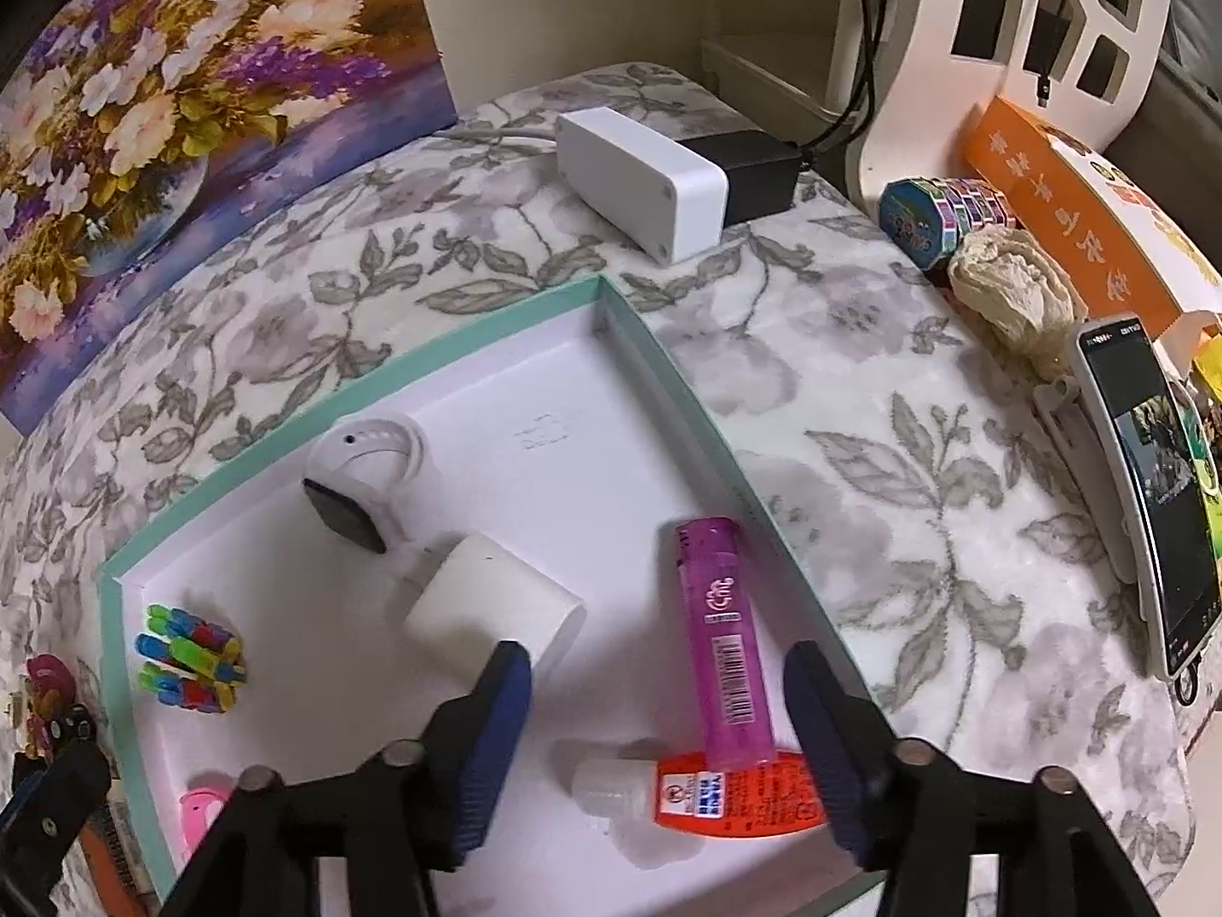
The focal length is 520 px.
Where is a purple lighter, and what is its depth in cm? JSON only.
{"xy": [738, 734], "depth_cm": 13.3}
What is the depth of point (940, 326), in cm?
21.8
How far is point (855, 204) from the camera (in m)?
0.262
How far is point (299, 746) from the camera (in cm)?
15.2
